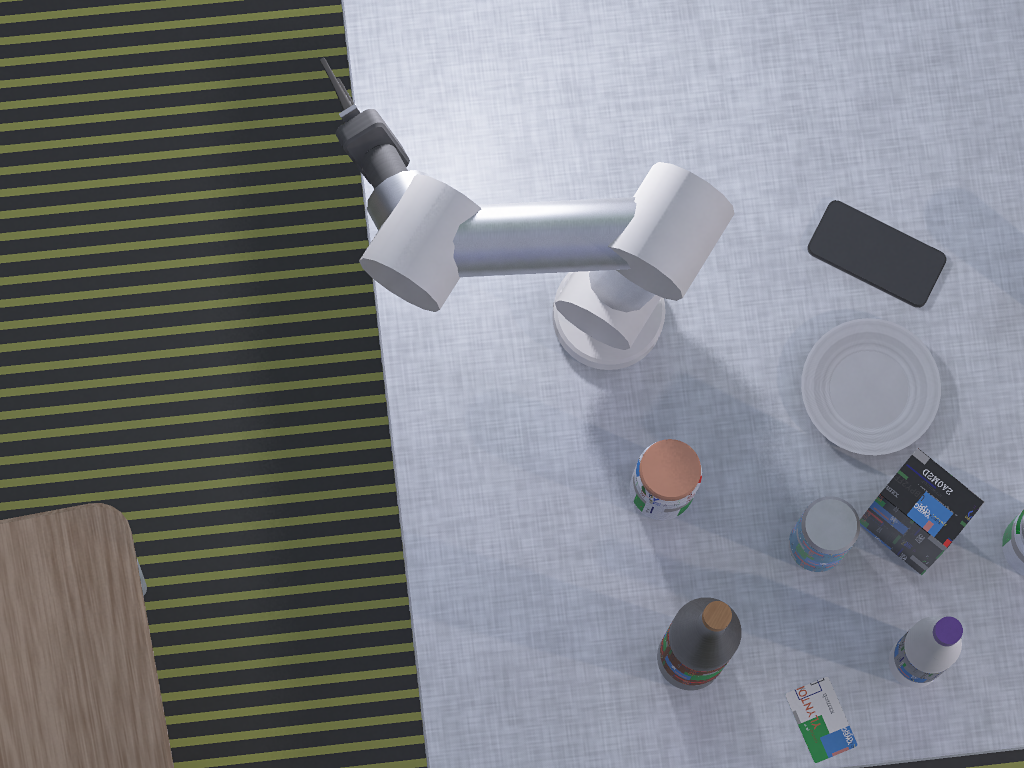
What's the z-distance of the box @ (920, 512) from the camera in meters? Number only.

3.77

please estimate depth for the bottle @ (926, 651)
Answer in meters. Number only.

3.74

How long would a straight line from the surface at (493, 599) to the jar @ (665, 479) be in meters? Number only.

0.25

